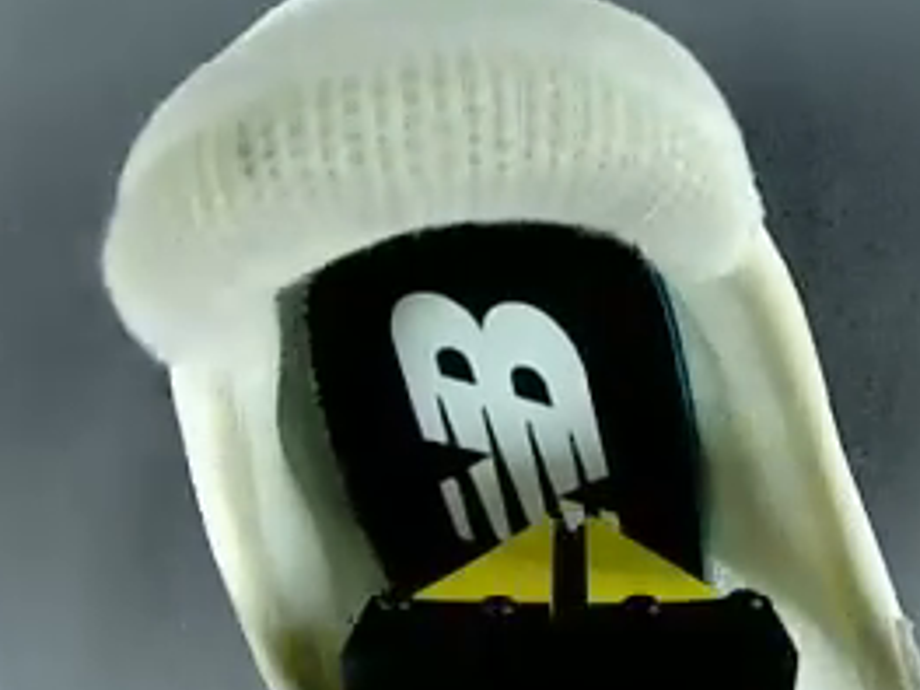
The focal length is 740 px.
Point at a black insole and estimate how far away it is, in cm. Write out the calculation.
Location: (494, 362)
Edge pixels: (325, 415), (688, 393)
Span in pixels = √((688 - 325)² + (415 - 393)²) = 364 px
Actual span ≈ 6.6 cm
Depth = focal length · actual span / span in pixels = 740 · 6.6 / 364 = 13.4 cm
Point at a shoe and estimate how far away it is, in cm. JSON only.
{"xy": [439, 250], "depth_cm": 12.3}
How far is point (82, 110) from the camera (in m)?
0.134
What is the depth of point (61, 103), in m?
0.133
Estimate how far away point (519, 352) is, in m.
0.125
